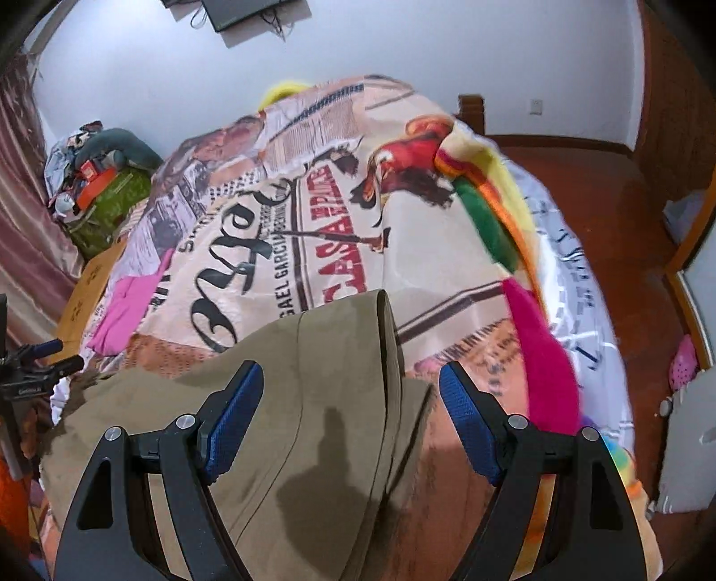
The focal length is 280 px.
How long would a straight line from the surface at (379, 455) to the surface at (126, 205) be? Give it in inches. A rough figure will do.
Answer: 68
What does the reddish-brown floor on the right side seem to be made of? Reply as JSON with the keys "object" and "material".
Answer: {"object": "floor", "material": "wood"}
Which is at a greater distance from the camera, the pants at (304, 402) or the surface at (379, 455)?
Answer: pants at (304, 402)
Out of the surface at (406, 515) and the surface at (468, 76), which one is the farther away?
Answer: surface at (468, 76)
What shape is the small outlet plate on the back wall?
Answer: Roughly square
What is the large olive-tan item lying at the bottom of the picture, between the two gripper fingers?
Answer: It is a piece of clothing that looks like a pair of pants.
